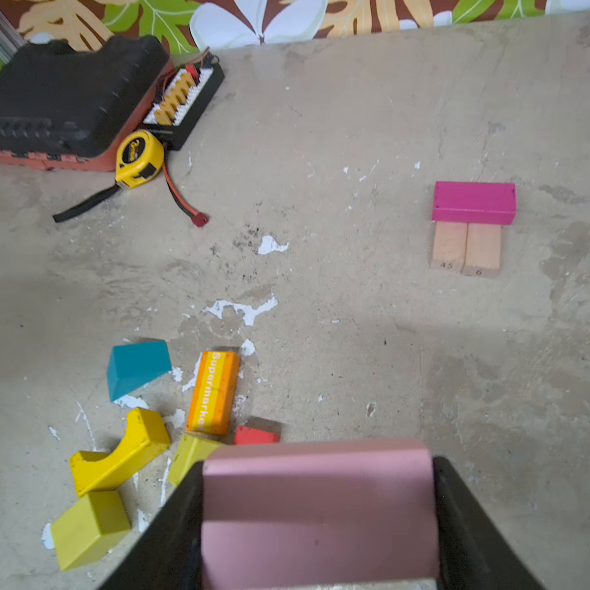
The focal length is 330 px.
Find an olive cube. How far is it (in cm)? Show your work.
Location: (89, 529)
Edge pixels: (79, 499), (100, 558)
Size in pixels = sqrt((100 - 79)^2 + (558 - 499)^2) = 63 px
Physical size ≈ 4.0 cm
Distance = focal length * physical size / size in pixels = 330 * 4.0 / 63 = 21.0 cm
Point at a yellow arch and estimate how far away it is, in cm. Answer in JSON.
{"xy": [120, 457], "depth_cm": 23.3}
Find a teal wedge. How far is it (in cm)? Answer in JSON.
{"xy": [138, 368], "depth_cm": 27.4}
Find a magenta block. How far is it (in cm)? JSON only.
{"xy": [474, 202], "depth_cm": 26.4}
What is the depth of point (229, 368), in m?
0.262
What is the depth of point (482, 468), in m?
0.213
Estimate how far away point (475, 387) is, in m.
0.234
